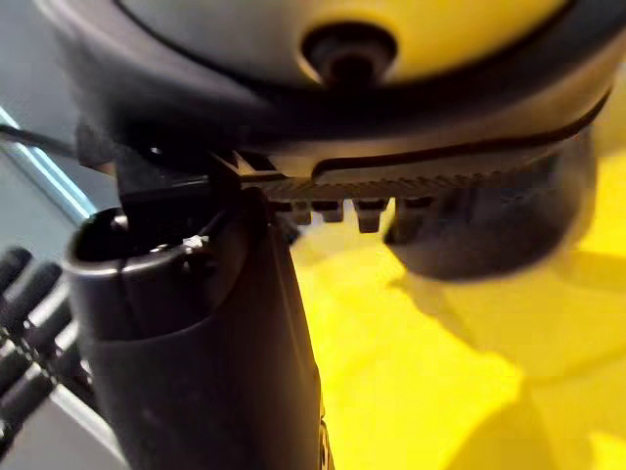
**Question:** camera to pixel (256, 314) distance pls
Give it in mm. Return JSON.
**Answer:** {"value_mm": 54}

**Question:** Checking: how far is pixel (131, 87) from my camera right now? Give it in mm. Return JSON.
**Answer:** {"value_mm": 49}

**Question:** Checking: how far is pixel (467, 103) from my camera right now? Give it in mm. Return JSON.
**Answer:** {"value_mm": 51}

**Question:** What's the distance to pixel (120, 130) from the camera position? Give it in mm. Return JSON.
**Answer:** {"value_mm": 56}

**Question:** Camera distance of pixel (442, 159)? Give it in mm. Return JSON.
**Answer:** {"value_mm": 62}

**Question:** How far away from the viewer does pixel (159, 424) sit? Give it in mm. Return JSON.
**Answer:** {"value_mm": 49}

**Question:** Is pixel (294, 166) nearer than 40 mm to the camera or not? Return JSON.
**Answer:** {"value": false}

